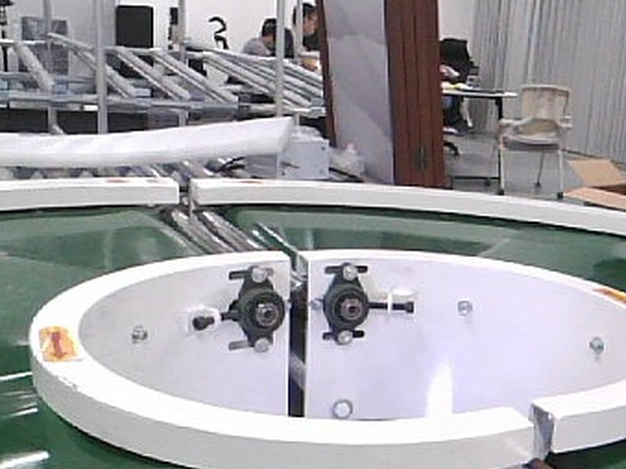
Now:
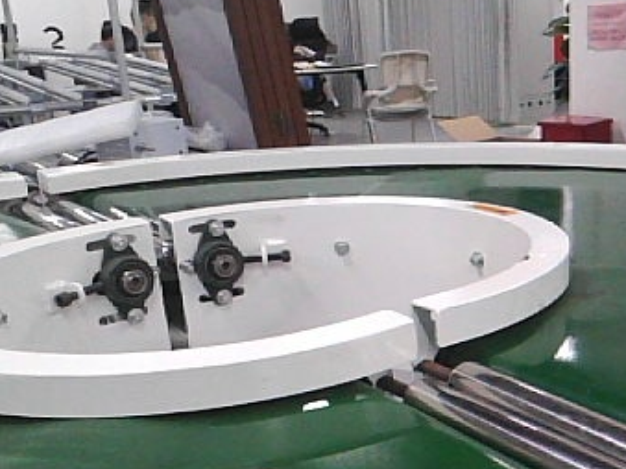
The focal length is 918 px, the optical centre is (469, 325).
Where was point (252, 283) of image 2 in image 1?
[373, 328]
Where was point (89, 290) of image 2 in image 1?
[225, 316]
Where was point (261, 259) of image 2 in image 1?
[386, 307]
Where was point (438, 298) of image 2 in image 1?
[558, 401]
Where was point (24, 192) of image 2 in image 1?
[175, 199]
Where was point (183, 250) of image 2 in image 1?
[315, 288]
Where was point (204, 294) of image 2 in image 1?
[327, 331]
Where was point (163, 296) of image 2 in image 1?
[289, 329]
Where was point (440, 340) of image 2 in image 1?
[555, 445]
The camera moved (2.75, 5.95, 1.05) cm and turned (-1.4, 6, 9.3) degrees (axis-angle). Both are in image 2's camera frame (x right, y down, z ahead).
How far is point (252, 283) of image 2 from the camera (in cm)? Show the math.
Same point in image 1: (373, 328)
Lens distortion: small
Corrected for the turn = (373, 328) rotated by (1.4, -6, -9.3) degrees = (275, 329)
Shift in y = 329 − 283 = 46 px
Pixels from centre = 329 − 325 = 4 px
Depth = (focal length × move down − pixels from centre × move ahead) / shift = (918 × 5.95 − 4 × 1.05) / 46 = (5462.1 − 4.2) / 46 = 5457.9 / 46 = 118.6 cm
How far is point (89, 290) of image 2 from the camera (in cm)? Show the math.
Same point in image 1: (225, 316)
Lens distortion: small
Corrected for the turn = (225, 316) rotated by (1.4, -6, -9.3) degrees = (119, 342)
Shift in y = 342 − 290 = 52 px
Pixels from centre = 342 − 325 = 17 px
Depth = (focal length × move down − pixels from centre × move ahead) / shift = (918 × 5.95 − 17 × 1.05) / 52 = (5462.1 − 17.85) / 52 = 5444.25 / 52 = 104.7 cm
